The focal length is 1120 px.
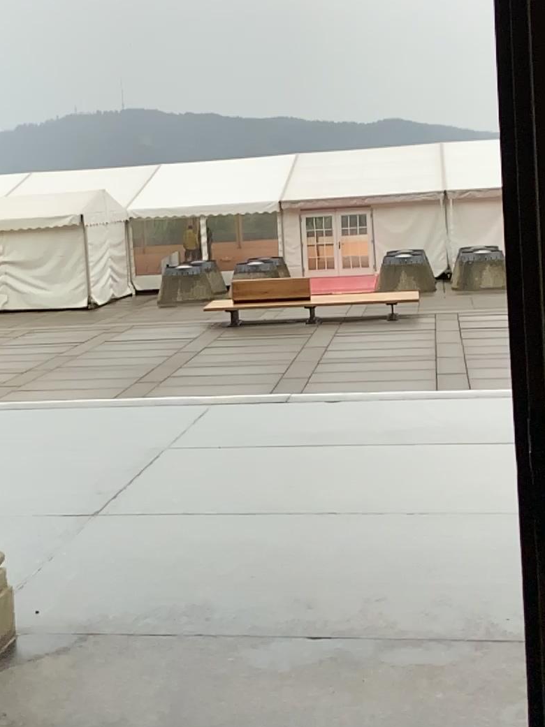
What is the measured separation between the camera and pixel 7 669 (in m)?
3.47

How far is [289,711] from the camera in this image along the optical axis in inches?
124

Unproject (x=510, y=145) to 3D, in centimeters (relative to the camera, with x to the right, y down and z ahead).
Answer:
(40, -37, 190)

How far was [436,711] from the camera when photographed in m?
3.10

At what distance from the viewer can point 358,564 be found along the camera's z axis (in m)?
4.19

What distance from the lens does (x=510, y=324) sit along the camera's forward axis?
1988 mm

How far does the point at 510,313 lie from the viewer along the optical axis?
6.46ft

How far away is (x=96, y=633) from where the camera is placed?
378cm

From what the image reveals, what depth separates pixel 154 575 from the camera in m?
4.24

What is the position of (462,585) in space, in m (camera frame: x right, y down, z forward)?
(0.64, 0.74, 3.89)

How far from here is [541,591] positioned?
6.54 ft
